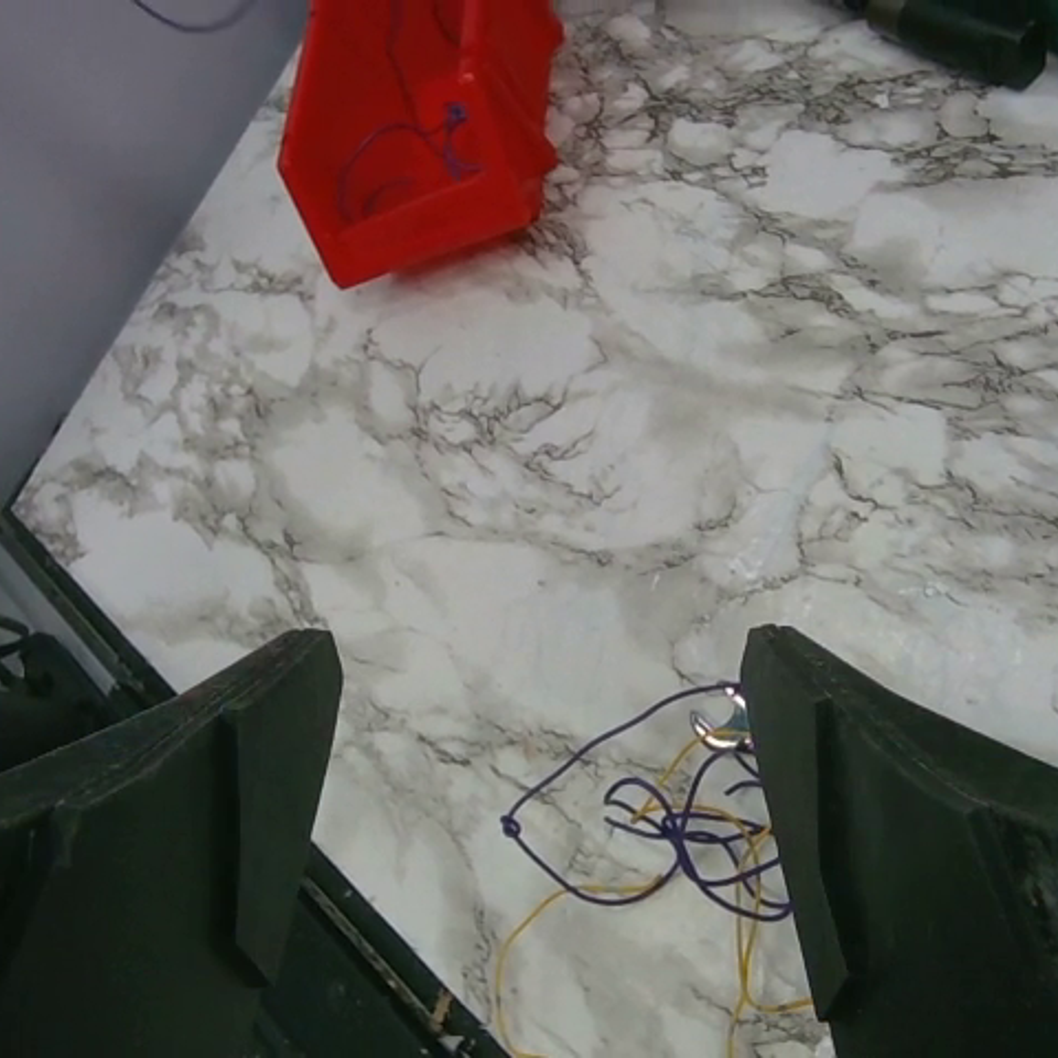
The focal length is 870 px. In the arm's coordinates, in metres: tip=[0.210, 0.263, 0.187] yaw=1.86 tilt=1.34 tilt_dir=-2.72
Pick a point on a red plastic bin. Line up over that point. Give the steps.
Red plastic bin: pixel (417, 155)
Where the gripper would land: (805, 783)
Gap right in the picture ≈ -0.175 m
Gap up in the picture ≈ 0.363 m
Picture right, in the arm's axes = (cos(yaw), sin(yaw)) = (cos(1.86), sin(1.86)) = (-0.285, 0.958)
Picture up, in the arm's axes = (-sin(yaw), cos(yaw)) = (-0.958, -0.285)
Move = gap right · picture right + gap up · picture up = -0.175 · (-0.285, 0.958) + 0.363 · (-0.958, -0.285) = (-0.298, -0.271) m
Goal = tip + move = (0.210, 0.263) + (-0.298, -0.271) = (-0.088, -0.008) m
Distance to move = √((-0.298)² + (-0.271)²) = 0.403 m
Lined up before moving (within 0.02 m)? 0.403 ≥ 0.02, so no
